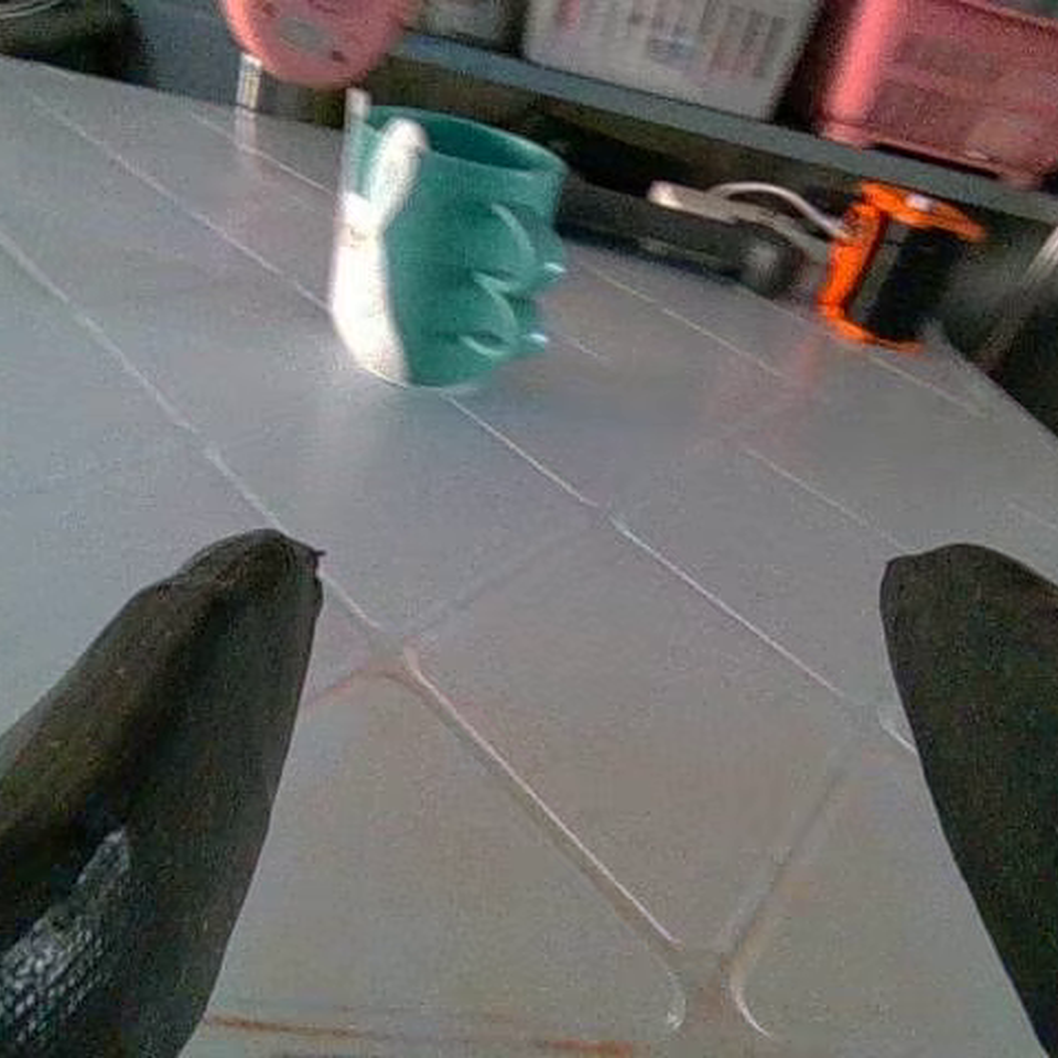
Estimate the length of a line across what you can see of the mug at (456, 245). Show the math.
Real size ≈ 9.2 cm
Edge pixels: (333, 233), (563, 257)
Size in the image = sqrt((563 - 333)^2 + (257 - 233)^2) = 231 px
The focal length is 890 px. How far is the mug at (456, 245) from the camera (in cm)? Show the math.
Distance from the camera = focal length * real size / size in the image = 890 * 9.2 / 231 = 35.4 cm
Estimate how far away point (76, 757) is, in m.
0.061
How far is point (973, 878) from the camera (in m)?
0.082
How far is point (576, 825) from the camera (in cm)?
20.6
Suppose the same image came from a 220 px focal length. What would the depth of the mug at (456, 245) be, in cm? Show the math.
Distance from the camera = focal length * real size / size in the image = 220 * 9.2 / 231 = 8.8 cm
